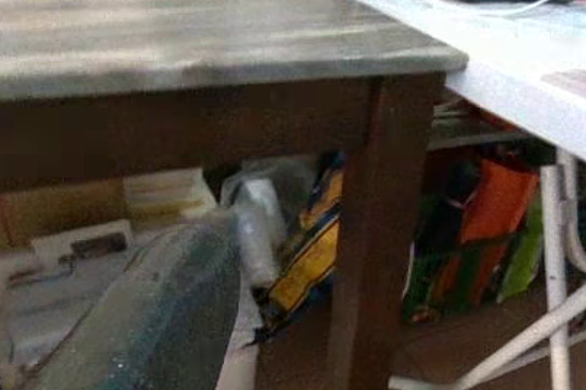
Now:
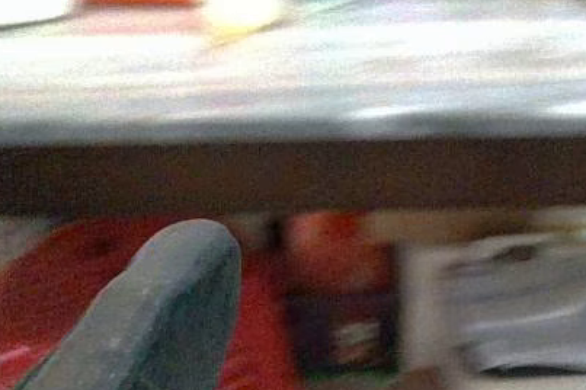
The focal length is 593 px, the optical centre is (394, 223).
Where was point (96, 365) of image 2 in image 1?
on the gripper
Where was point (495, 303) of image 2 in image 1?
[63, 308]
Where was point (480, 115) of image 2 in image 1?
out of view
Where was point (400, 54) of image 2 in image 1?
out of view
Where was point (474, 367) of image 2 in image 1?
out of view
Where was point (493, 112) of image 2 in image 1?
out of view
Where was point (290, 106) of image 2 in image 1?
out of view
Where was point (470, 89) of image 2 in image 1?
out of view
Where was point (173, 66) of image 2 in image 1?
out of view
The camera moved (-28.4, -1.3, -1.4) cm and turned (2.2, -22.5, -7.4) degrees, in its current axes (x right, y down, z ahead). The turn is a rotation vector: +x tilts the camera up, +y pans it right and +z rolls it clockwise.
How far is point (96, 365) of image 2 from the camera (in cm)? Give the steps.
In image 1: it moves with the camera, so can't triangulate
Depth by eye ~ 6.2 cm
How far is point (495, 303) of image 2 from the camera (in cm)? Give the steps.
In image 1: (63, 308)
Lens distortion: small
With the camera's turn undone = (63, 308) rotated by (-2.2, 22.5, 7.4) degrees = (315, 295)
Shift in x = 315 - 495 = -180 px
Pixels from centre = 315 - 394 = -79 px
Depth = (focal length * move right - pixels from centre * move ahead) / shift = (593 * (-28.4) - (-79) * (-1.4)) / (-180) = (-16841.2 - 110.6) / (-180) = -16951.8 / (-180) = 94.2 cm
